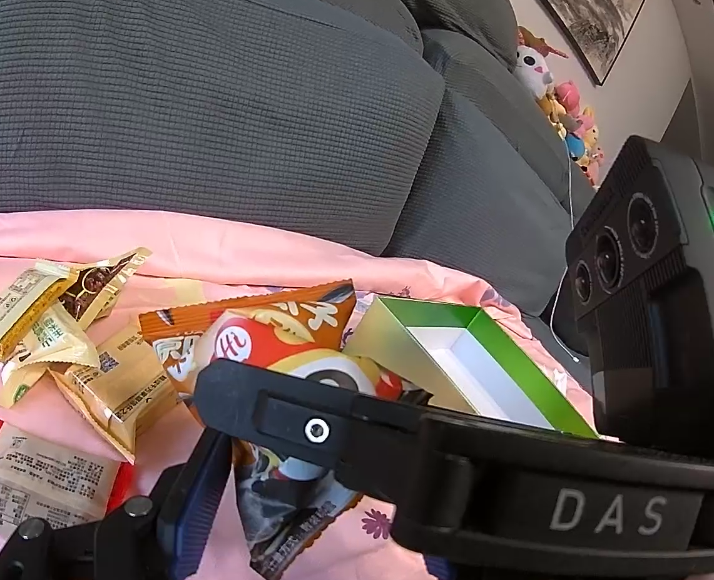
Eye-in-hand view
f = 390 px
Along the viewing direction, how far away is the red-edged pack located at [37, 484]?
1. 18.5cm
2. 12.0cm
2

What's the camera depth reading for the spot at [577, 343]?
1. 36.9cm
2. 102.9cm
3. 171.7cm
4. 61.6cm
2

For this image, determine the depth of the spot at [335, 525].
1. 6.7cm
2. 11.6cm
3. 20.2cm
3

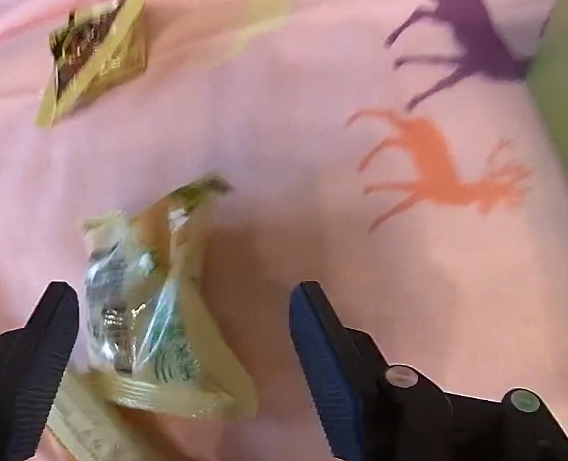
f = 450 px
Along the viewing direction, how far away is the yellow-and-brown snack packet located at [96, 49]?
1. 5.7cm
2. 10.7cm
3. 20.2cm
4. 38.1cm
3

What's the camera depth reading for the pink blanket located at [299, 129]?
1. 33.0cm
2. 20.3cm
2

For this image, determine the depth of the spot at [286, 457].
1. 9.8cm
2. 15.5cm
2

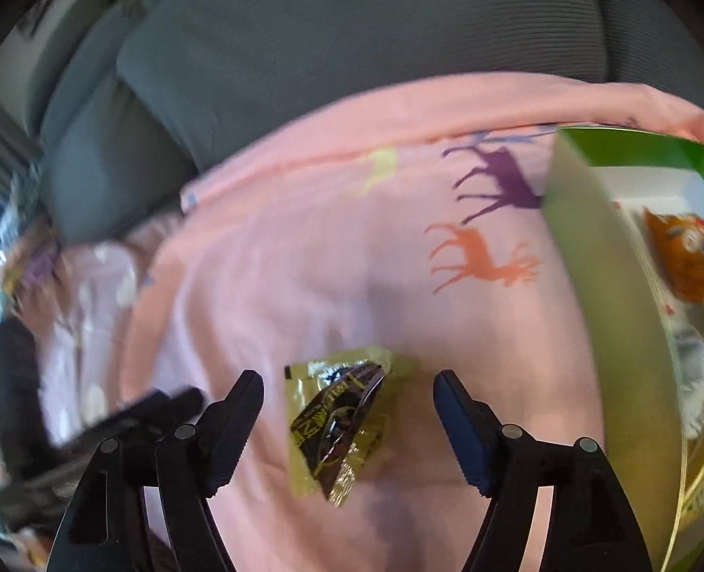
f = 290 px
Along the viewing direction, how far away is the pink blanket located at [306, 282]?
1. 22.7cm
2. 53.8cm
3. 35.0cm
1

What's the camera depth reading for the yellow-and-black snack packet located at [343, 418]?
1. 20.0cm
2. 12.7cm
2

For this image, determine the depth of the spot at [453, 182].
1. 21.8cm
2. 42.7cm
1

